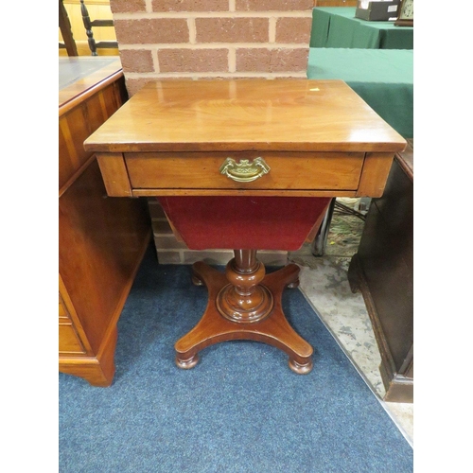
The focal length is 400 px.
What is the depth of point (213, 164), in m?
0.800
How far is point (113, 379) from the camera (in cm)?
119.0
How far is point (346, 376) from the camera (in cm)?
118.6
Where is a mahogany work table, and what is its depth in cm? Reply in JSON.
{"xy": [246, 183], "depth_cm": 81.4}
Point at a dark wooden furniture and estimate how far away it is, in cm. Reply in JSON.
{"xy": [93, 228], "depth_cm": 110.1}
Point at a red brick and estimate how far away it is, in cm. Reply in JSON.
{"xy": [151, 30], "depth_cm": 107.0}
